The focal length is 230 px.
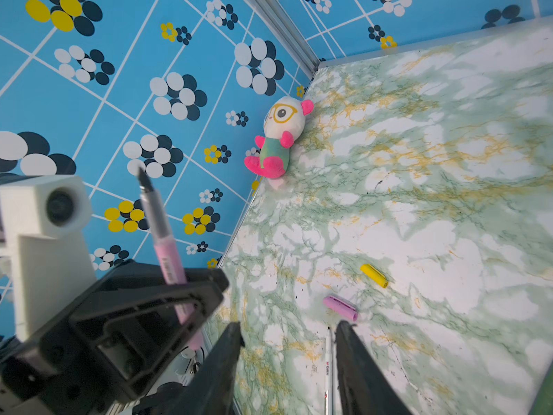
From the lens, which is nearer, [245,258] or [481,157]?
[481,157]

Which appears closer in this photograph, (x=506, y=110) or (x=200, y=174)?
(x=506, y=110)

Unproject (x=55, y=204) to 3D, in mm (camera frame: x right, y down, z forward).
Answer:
(-127, -2, 138)

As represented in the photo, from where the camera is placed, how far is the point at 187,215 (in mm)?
628

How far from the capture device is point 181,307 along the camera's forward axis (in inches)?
6.10

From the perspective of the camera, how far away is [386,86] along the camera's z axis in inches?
17.23

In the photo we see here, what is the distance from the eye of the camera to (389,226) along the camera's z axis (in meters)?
0.345

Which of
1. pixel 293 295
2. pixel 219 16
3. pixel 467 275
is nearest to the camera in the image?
pixel 467 275

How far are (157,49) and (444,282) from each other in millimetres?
637

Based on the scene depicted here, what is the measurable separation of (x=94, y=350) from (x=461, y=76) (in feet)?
1.696

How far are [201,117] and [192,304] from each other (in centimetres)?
51.2

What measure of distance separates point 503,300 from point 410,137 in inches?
9.45

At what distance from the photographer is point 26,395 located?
0.127 meters

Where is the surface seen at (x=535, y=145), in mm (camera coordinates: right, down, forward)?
(302, -68, 254)

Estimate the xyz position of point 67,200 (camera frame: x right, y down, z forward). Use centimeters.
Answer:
(-12.5, -0.4, 14.4)

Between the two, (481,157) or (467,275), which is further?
(481,157)

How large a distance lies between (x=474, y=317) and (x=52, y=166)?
70.1 centimetres

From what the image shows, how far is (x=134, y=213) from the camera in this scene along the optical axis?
55.8cm

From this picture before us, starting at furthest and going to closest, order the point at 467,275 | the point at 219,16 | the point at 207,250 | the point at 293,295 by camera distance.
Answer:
1. the point at 207,250
2. the point at 219,16
3. the point at 293,295
4. the point at 467,275

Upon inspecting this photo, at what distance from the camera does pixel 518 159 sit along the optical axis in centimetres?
26.0

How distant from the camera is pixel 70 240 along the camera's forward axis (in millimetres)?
157

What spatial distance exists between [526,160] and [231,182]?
1.928 ft

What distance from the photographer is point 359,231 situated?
37.7cm
